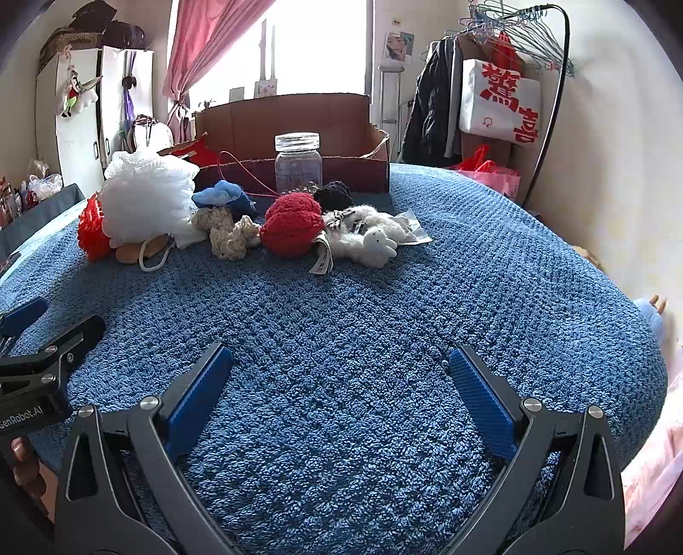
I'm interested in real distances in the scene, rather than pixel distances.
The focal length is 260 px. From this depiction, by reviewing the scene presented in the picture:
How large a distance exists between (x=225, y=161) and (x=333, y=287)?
1.656 ft

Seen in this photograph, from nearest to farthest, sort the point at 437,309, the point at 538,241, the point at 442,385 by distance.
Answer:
1. the point at 442,385
2. the point at 437,309
3. the point at 538,241

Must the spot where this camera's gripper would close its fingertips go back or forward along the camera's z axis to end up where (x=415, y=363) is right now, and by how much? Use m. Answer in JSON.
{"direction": "back", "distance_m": 0.023}

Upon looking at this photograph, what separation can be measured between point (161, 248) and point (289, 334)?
0.152 metres

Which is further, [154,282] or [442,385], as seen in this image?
[154,282]

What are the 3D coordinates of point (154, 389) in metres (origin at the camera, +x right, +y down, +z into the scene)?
(-0.078, 0.049, 0.083)

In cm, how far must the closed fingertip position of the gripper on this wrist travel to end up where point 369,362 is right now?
2.6

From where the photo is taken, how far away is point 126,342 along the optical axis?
4.03 inches

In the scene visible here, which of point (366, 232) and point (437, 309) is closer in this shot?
point (437, 309)

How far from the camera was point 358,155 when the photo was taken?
50.6 cm

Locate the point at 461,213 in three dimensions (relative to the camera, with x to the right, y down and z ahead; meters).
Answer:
(0.138, -0.067, 0.271)

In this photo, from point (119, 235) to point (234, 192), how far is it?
0.108 metres

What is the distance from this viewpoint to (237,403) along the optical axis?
0.086 metres

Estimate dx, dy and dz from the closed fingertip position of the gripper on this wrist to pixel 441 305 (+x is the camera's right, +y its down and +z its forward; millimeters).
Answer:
(54, -18, 7)

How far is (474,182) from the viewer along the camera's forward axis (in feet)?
1.322

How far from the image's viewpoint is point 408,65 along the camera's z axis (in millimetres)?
1407

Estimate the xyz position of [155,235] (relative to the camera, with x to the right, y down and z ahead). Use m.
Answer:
(-0.150, -0.030, 0.176)

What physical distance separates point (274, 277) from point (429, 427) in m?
0.119

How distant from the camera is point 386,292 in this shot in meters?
0.146

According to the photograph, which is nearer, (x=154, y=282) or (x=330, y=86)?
(x=154, y=282)

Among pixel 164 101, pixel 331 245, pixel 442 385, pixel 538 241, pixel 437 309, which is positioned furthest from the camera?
pixel 164 101

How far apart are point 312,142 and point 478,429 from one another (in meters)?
0.232

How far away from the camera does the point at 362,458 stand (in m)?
0.070

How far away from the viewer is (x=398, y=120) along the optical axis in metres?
1.627

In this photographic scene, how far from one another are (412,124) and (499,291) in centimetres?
114.8

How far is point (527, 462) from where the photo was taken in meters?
0.039

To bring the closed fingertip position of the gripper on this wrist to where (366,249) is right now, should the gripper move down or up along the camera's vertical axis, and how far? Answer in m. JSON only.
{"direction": "up", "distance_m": 0.051}
